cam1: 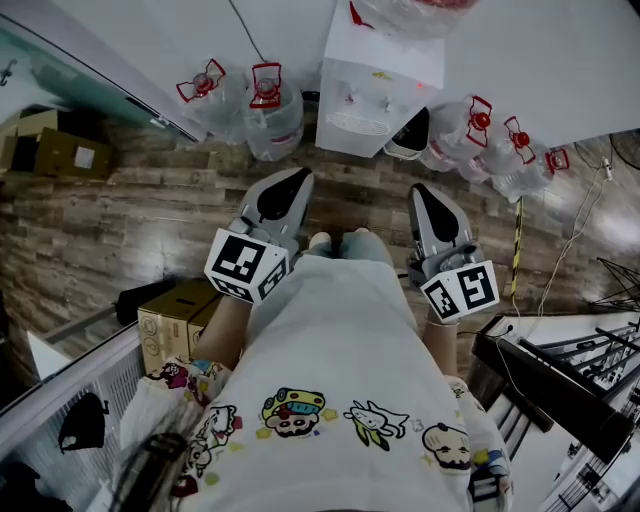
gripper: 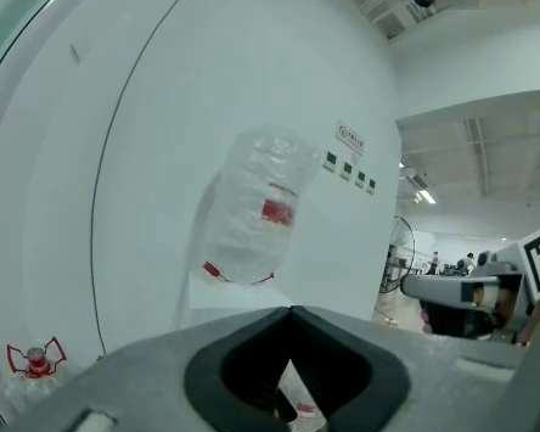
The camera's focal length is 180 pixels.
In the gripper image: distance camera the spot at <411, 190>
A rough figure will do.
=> Around 427 cm.
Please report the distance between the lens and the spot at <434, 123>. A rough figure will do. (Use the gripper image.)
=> The spot at <434, 123> sits about 107 cm away.
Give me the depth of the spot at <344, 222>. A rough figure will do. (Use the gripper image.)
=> Estimated at 98 cm.
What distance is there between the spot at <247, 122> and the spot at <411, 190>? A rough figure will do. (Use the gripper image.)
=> approx 544 cm
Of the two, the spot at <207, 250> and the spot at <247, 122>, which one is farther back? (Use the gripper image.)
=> The spot at <247, 122>, by depth.
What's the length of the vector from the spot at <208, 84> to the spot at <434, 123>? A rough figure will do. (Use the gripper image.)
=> 168 cm
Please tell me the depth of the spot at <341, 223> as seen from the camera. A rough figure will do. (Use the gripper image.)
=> 96 cm.
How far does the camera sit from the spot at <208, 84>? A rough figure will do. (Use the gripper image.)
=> 60 cm, roughly.
